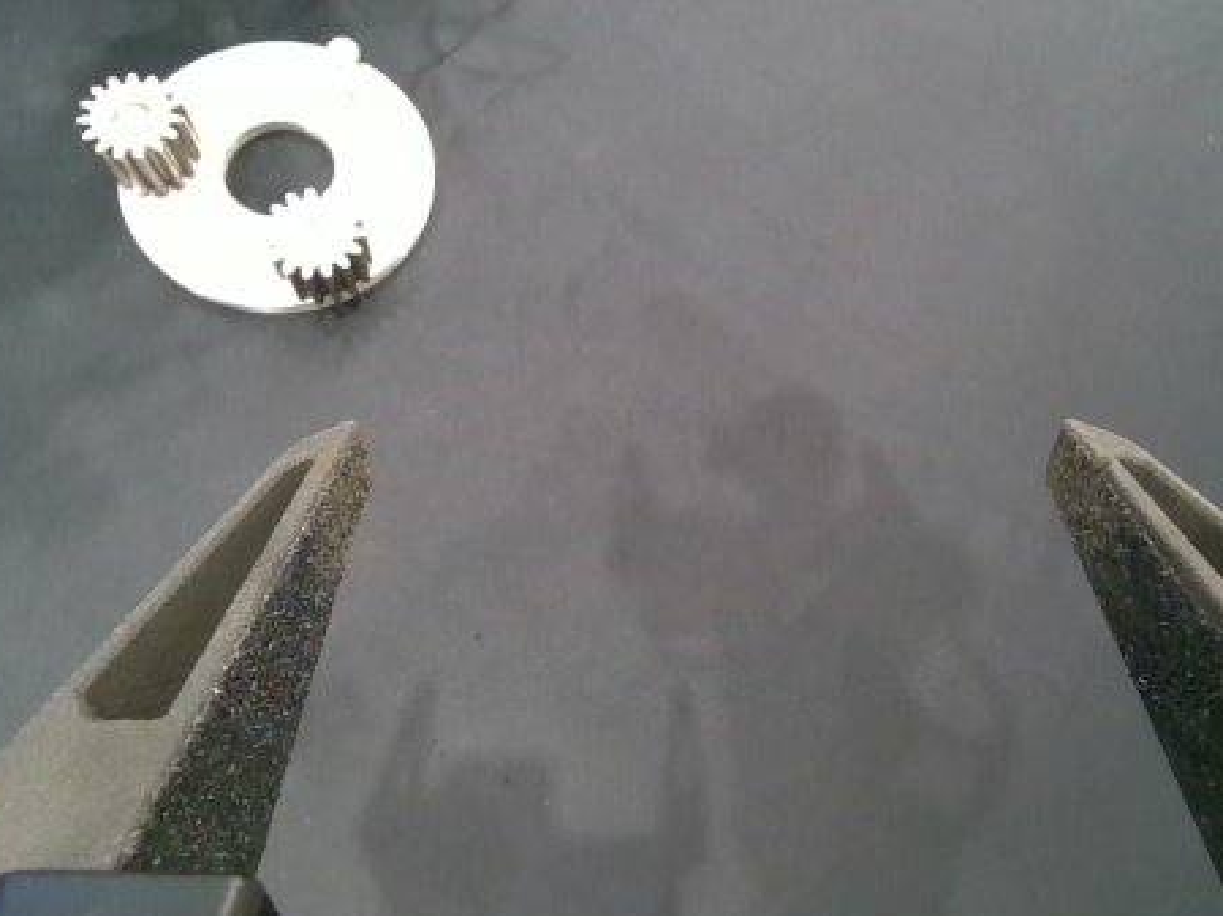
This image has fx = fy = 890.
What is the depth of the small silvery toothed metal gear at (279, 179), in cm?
39.7
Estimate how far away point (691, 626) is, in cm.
37.8
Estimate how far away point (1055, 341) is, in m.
0.43
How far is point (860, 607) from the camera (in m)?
0.39
